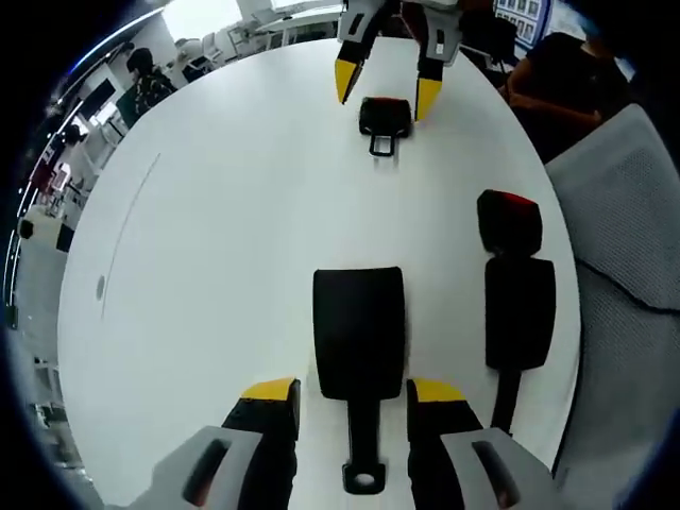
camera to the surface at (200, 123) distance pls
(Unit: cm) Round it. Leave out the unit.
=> 23
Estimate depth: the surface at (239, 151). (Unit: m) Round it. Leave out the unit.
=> 0.20
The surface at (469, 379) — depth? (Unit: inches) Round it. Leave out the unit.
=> 5
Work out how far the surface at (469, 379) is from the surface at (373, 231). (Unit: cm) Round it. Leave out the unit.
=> 12
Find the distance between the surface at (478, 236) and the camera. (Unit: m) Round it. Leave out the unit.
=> 0.15
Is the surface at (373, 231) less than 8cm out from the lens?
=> no
